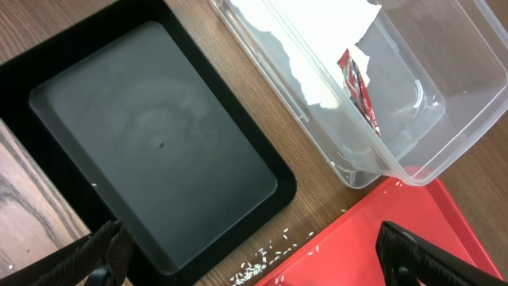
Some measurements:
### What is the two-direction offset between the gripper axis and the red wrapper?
10.9 cm right, then 0.7 cm up.

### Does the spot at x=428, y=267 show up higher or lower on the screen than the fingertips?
Lower.

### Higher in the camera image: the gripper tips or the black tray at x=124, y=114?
The black tray at x=124, y=114.

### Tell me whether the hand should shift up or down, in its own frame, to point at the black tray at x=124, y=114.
Down.

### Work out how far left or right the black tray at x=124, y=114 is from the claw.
14.6 cm left.

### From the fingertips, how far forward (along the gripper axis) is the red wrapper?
Approximately 20.9 cm.

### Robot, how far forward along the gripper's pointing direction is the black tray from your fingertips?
Approximately 20.0 cm.

